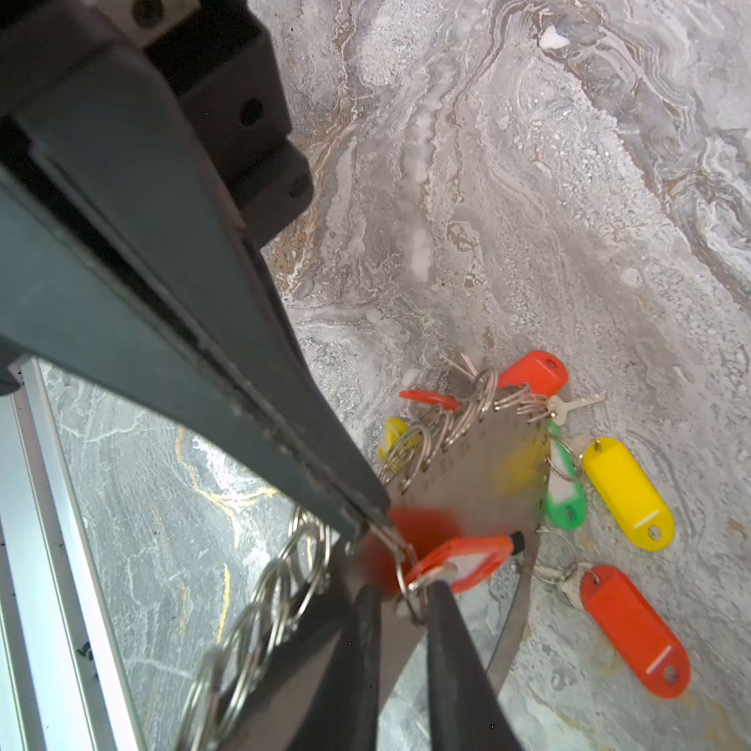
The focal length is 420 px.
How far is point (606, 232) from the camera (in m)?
0.235
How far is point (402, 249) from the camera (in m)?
0.250
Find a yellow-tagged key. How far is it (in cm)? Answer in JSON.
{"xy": [620, 480], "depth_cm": 18.6}
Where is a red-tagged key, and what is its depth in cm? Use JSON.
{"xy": [641, 637], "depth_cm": 16.7}
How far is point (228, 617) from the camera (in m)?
0.196
